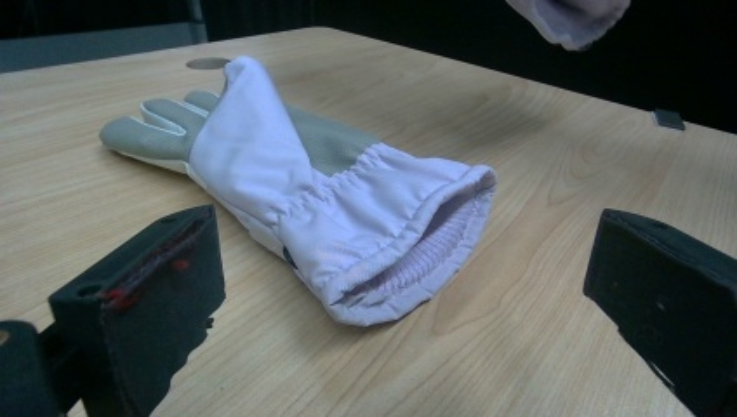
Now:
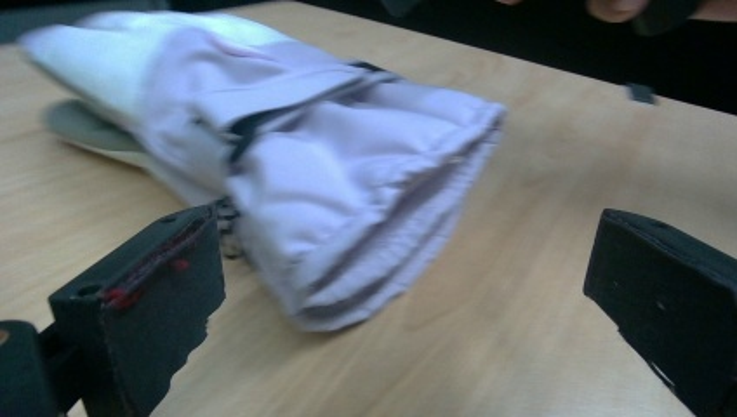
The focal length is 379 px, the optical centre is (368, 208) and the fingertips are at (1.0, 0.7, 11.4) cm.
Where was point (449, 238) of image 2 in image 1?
[474, 251]
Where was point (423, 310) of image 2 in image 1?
[448, 316]
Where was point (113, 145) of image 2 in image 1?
[158, 154]
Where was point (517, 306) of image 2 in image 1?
[539, 318]
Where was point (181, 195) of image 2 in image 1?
[224, 199]
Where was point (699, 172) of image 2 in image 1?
[729, 197]
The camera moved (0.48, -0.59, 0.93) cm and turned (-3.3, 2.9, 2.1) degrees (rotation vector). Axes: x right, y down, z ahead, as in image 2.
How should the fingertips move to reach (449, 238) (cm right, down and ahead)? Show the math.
Match in image 1: (474, 251)
Lens distortion: small
Corrected for the turn = (474, 251) rotated by (3.3, -2.9, -2.1) degrees = (454, 225)
Parallax in y = 225 - 238 = -13 px
Pixels from centre = 225 - 208 = 17 px
Depth = (focal length * move down - pixels from centre * move ahead) / parallax = (379 * (-0.59) - 17 * 0.93) / (-13) = (-223.61 - 15.81) / (-13) = -239.42 / (-13) = 18.4 cm
Right of the camera = (x - centre x) * depth / focal length = (449 - 368) * 18.4 / 379 = 3.9 cm
Down from the camera = (y - centre y) * depth / focal length = (238 - 208) * 18.4 / 379 = 1.5 cm
From the fingertips = (right, down, depth) - fingertips = (3.9, 1.5, 18.4) - (1.0, 0.7, 11.4) = (2.9, 0.8, 7.0) cm
Would the fingertips close on that exact spot? no
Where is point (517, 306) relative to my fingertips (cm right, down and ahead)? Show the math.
Match in image 1: (539, 318)
Lens distortion: small
Corrected for the turn = (539, 318) rotated by (3.3, -2.9, -2.1) degrees = (518, 287)
Parallax in y = 287 - 306 = -19 px
Pixels from centre = 287 - 208 = 79 px
Depth = (focal length * move down - pixels from centre * move ahead) / parallax = (379 * (-0.59) - 79 * 0.93) / (-19) = (-223.61 - 73.47) / (-19) = -297.08 / (-19) = 15.6 cm
Right of the camera = (x - centre x) * depth / focal length = (517 - 368) * 15.6 / 379 = 6.1 cm
Down from the camera = (y - centre y) * depth / focal length = (306 - 208) * 15.6 / 379 = 4.0 cm
From the fingertips = (right, down, depth) - fingertips = (6.1, 4.0, 15.6) - (1.0, 0.7, 11.4) = (5.1, 3.3, 4.2) cm
Would the fingertips close on that exact spot? no
